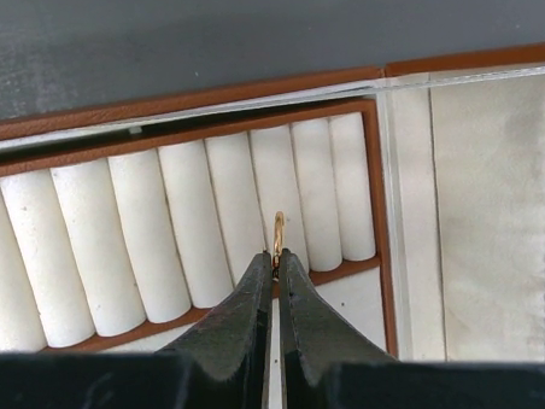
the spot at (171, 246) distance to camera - 6 inches.
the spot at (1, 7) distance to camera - 7 inches.
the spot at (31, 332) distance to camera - 6 inches.
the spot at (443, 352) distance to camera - 8 inches.
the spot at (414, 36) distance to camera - 9 inches.
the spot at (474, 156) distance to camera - 6 inches.
